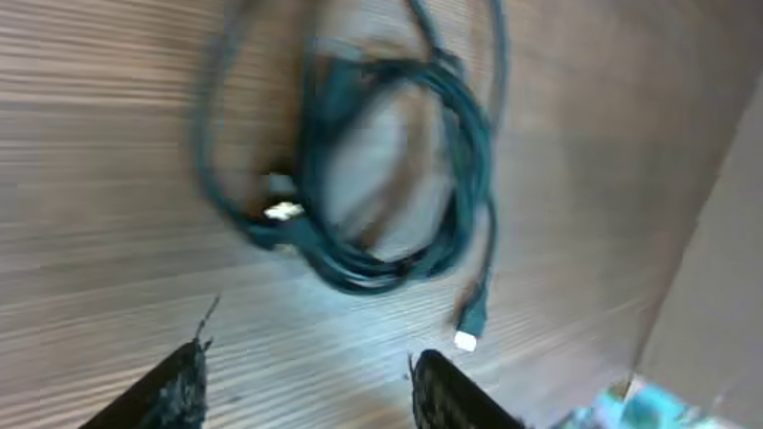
Should the TCP slide left or right to align with the coil near (359,134)?
right
If the gripper moves 30 cm in the direction it points, is it still short of the coil near (359,134), or not?
no
